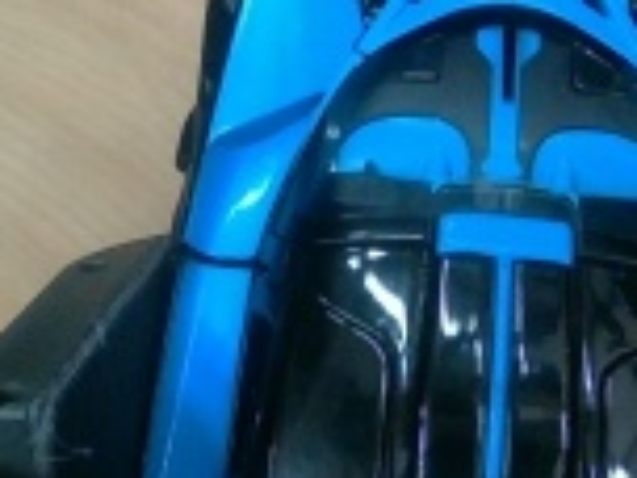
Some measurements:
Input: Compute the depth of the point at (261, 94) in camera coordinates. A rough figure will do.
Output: roughly 9cm
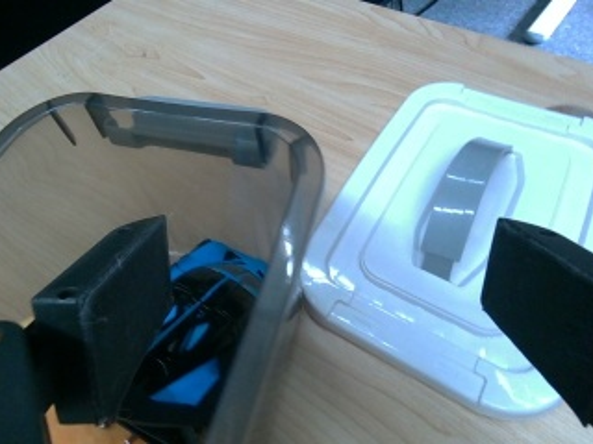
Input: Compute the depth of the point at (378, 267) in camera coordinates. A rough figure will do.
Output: roughly 27cm
